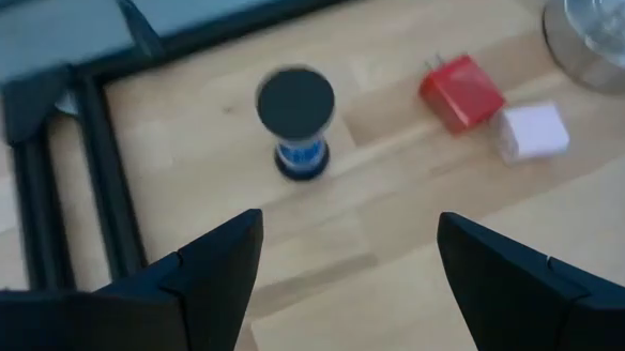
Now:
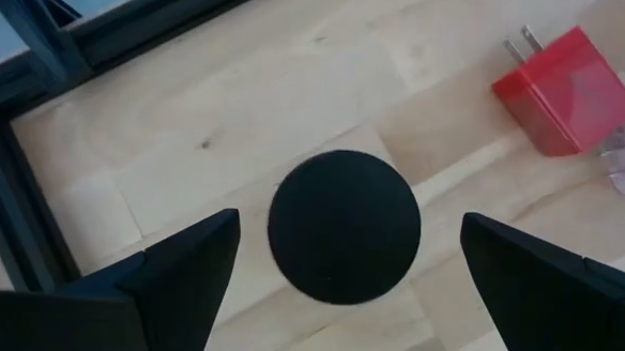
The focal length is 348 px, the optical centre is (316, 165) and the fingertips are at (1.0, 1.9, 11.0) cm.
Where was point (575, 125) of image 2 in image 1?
[465, 110]
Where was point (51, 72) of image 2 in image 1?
[144, 54]
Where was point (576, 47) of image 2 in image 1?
[464, 63]
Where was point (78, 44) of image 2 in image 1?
[161, 43]
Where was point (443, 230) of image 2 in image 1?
[382, 179]
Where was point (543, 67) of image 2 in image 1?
[444, 74]
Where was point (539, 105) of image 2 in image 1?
[443, 96]
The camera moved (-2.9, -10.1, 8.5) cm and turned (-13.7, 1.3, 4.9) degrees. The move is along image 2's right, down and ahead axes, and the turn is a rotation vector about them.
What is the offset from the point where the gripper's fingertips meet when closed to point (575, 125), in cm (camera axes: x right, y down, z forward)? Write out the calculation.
In image 1: (465, 110)
Lens distortion: small
Without the rotation = (465, 110) rotated by (13.7, -1.3, -4.9) degrees = (457, 7)
Disparity in x = 457 - 575 = -118 px
Pixels from centre = 457 - 316 = 141 px
Depth = (focal length · move right - pixels from centre · move ahead) / disparity = (348 · (-2.9) - 141 · 8.5) / (-118) = (-1009.2 - 1198.5) / (-118) = -2207.7 / (-118) = 18.7 cm
Right of the camera ≈ 14.1 cm
Down from the camera ≈ -2.2 cm
Offset = (right, down, depth) - fingertips = (14.1, -2.2, 18.7) - (1.0, 1.9, 11.0) = (13.1, -4.1, 7.7) cm
Is that point where the fingertips would close? no
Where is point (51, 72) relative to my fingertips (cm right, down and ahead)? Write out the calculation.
In image 1: (144, 54)
Lens distortion: small
Without the rotation = (144, 54) rotated by (13.7, -1.3, -4.9) degrees = (100, -31)
Disparity in y = -31 - 72 = -103 px
Pixels from centre = -31 - 165 = -196 px
Depth = (focal length · move down - pixels from centre · move ahead) / disparity = (348 · (-10.1) - (-196) · 8.5) / (-103) = (-3514.8 - (-1666)) / (-103) = -1848.8 / (-103) = 17.9 cm
Right of the camera ≈ -13.8 cm
Down from the camera ≈ -4.9 cm
Offset = (right, down, depth) - fingertips = (-13.8, -4.9, 17.9) - (1.0, 1.9, 11.0) = (-14.8, -6.8, 6.9) cm
Is that point where the fingertips would close? no
